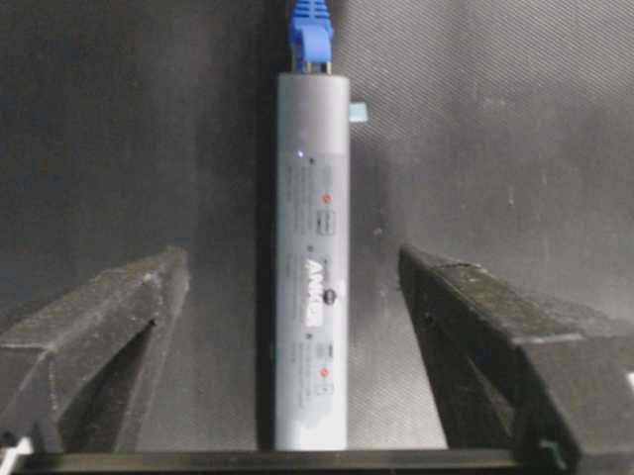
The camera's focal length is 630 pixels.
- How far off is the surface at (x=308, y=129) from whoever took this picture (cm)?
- Around 18.8 cm
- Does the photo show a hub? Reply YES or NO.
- YES
